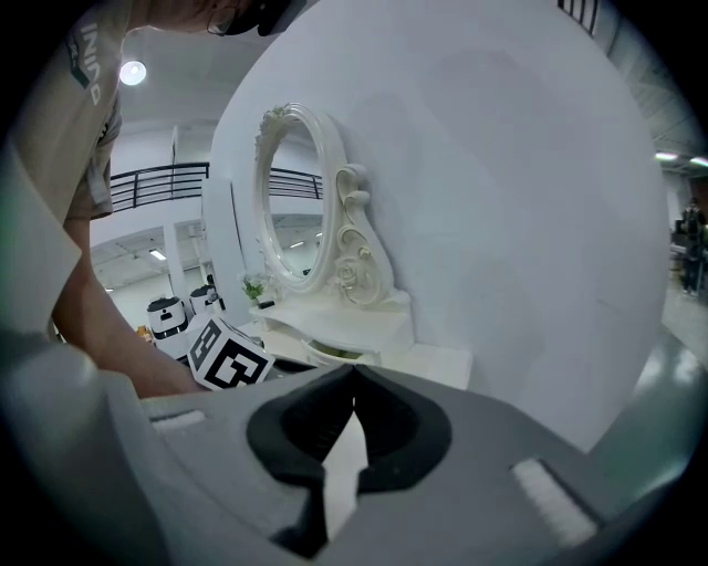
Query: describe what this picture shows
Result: A fisheye view over a grey and black gripper shows a white ornate vanity with an oval mirror against a white wall, with a person at the left beside a marker cube and an industrial-looking space behind.
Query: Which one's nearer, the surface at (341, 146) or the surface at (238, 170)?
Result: the surface at (341, 146)
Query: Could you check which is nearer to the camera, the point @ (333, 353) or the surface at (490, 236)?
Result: the surface at (490, 236)
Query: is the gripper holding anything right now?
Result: No, nothing appears to be held between the black fingers.
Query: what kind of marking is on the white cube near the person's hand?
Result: It has black-and-white square fiducial-style markers on its faces.
